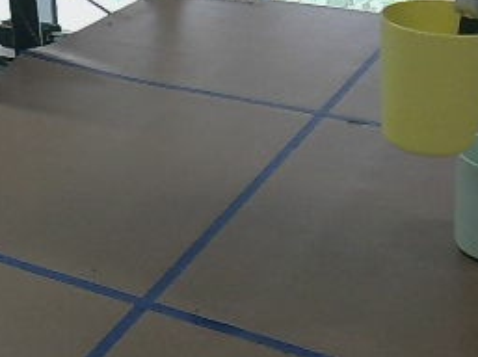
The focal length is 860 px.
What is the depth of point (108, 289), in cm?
65.4
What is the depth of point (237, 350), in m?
0.586
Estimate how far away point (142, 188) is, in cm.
79.2
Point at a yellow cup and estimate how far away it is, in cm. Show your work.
Position in the image: (439, 69)
Edges: (446, 0), (446, 155)
Apparent span = 155 - 0 = 155 px
Real span ≈ 9.6 cm
Depth = focal length × real span / apparent span = 860 × 9.6 / 155 = 53.3 cm
